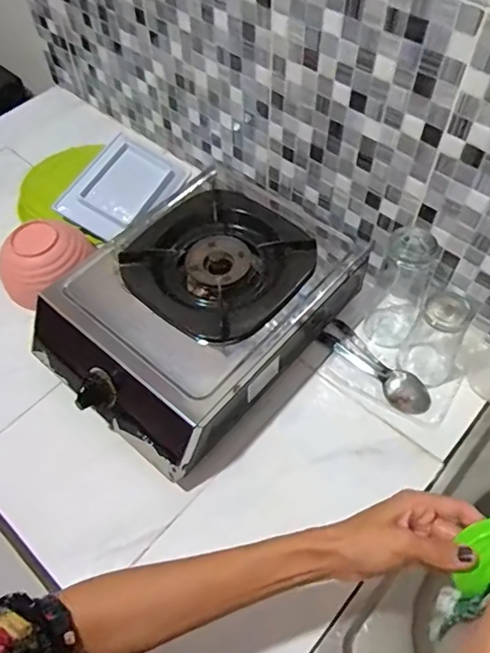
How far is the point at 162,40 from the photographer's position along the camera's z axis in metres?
0.787

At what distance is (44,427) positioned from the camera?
2.251 ft

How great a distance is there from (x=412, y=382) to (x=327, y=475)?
0.174m

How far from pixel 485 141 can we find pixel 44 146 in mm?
837

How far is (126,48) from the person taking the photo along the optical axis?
0.876 metres

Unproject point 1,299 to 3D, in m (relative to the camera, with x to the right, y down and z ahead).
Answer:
(-0.363, -0.040, 0.782)

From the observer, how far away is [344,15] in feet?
1.856

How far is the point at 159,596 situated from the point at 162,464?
19.7cm

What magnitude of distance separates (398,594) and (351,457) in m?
0.152

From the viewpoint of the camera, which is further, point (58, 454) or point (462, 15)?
point (58, 454)

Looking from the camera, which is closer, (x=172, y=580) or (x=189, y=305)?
(x=172, y=580)

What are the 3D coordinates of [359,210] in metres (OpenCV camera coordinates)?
(0.161, -0.163, 0.737)

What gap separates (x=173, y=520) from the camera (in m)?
0.611

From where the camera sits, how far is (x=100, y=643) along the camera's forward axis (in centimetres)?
39.1

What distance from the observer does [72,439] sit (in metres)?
0.691

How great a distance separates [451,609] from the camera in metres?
0.401

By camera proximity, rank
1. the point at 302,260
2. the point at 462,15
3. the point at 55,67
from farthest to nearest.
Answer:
the point at 55,67 → the point at 302,260 → the point at 462,15

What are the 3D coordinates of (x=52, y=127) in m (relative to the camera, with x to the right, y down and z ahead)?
(-0.387, -0.400, 1.052)

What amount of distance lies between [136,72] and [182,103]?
10.8 cm

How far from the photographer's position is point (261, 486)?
2.064 ft

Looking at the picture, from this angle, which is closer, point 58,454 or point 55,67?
point 58,454

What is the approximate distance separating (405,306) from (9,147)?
0.797 meters

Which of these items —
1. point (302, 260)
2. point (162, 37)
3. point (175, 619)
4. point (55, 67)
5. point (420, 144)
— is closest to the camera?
point (175, 619)
